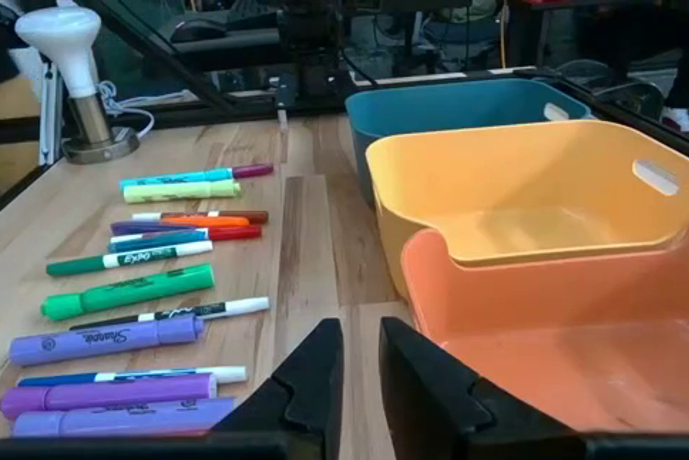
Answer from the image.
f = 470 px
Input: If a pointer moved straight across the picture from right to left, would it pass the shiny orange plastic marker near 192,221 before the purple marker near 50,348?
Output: yes
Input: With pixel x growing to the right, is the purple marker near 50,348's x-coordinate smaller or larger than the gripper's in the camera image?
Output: smaller
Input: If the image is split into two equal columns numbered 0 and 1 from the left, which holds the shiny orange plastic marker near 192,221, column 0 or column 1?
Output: column 0
